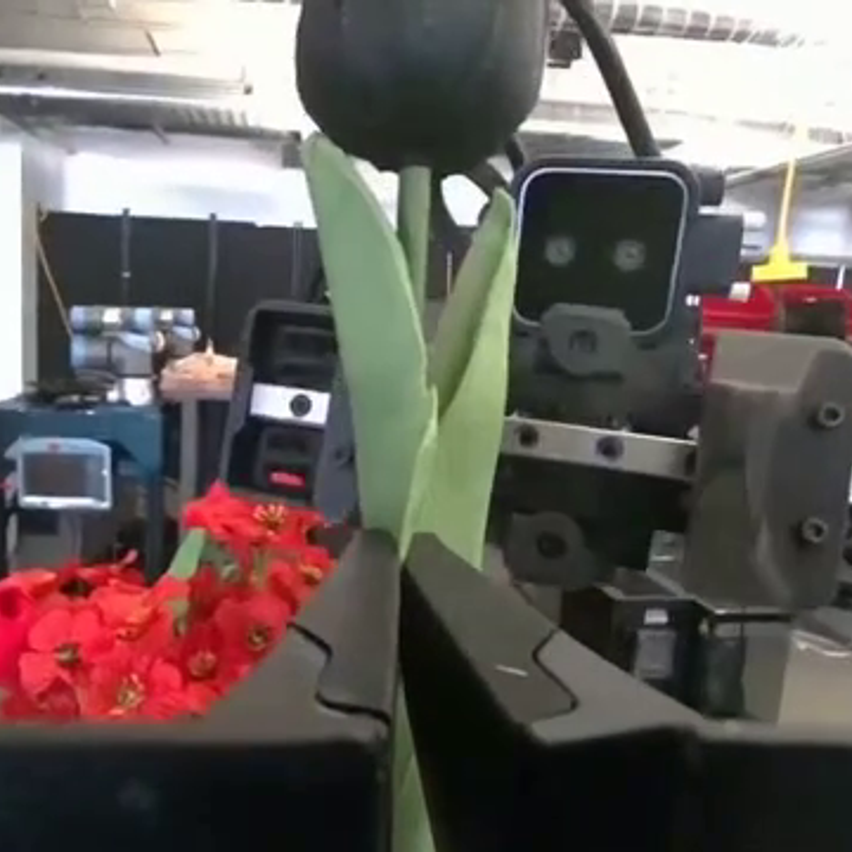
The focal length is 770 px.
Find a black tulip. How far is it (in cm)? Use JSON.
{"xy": [422, 69], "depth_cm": 10.6}
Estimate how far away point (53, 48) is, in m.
4.506
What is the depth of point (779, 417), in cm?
15.5
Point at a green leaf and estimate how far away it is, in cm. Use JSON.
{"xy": [375, 304], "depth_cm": 10.5}
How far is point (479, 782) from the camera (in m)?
0.069
